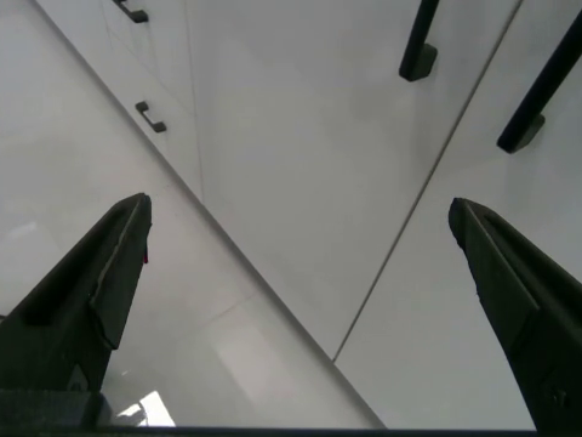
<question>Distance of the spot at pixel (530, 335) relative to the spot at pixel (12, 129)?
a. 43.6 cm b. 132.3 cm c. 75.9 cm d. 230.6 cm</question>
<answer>b.</answer>
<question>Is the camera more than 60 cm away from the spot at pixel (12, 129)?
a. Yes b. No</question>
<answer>a.</answer>
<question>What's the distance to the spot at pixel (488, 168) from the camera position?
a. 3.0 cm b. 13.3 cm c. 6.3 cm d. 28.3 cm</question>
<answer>d.</answer>
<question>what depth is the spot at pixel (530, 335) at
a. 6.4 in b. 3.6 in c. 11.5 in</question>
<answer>b.</answer>
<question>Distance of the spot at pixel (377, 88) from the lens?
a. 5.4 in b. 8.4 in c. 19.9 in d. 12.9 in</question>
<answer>d.</answer>
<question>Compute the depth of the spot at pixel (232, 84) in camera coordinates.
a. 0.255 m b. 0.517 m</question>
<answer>b.</answer>
